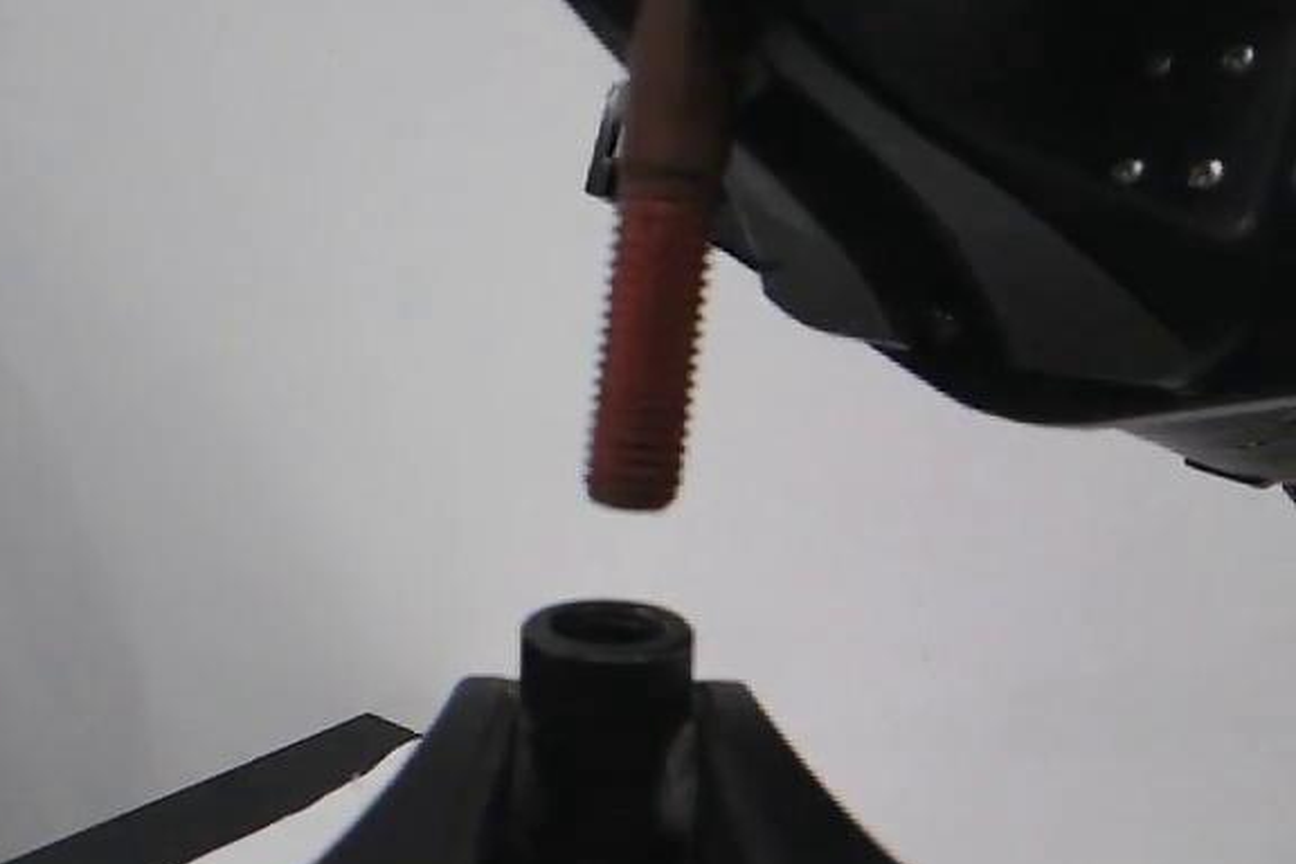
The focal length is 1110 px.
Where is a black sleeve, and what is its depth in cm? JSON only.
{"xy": [604, 745], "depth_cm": 10.1}
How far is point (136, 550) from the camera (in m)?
1.011
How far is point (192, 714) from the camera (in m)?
1.011
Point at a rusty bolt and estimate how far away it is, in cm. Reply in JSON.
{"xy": [651, 374], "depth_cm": 8.1}
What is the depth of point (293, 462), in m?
0.898
